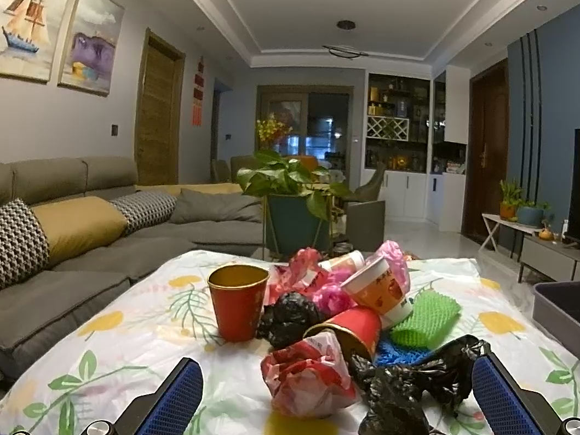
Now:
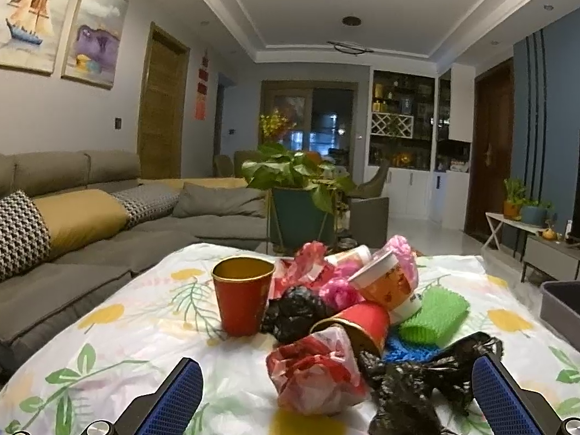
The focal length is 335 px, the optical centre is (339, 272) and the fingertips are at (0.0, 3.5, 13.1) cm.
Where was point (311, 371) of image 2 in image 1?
[303, 375]
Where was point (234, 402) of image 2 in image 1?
[230, 406]
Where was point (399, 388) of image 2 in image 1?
[387, 390]
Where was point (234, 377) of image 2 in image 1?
[230, 381]
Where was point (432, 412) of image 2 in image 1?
[420, 413]
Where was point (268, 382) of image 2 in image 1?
[263, 385]
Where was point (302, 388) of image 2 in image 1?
[294, 392]
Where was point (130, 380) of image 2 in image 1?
[130, 385]
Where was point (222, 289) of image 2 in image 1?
[218, 296]
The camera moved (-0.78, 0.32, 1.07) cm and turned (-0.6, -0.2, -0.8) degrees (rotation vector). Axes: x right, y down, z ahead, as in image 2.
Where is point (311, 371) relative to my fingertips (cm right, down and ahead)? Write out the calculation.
Same point in image 1: (303, 375)
Lens distortion: small
Without the rotation = (303, 375) rotated by (0.6, 0.2, 0.8) degrees = (303, 371)
Shift in x = 303 − 311 = -8 px, too small to triangulate
Depth ≈ 26.5 cm
Right of the camera ≈ -2.3 cm
Down from the camera ≈ 8.1 cm
Offset = (right, down, depth) − fingertips = (-2.3, 8.1, 26.5) − (0.0, 3.5, 13.1) = (-2.3, 4.6, 13.4) cm
Between the fingers? no
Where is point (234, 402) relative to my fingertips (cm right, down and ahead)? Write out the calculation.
Same point in image 1: (230, 406)
Lens distortion: too large to triangulate
Depth ≈ 28.4 cm
Right of the camera ≈ -9.7 cm
Down from the camera ≈ 12.2 cm
Offset = (right, down, depth) − fingertips = (-9.7, 12.2, 28.4) − (0.0, 3.5, 13.1) = (-9.7, 8.7, 15.3) cm
Between the fingers? no
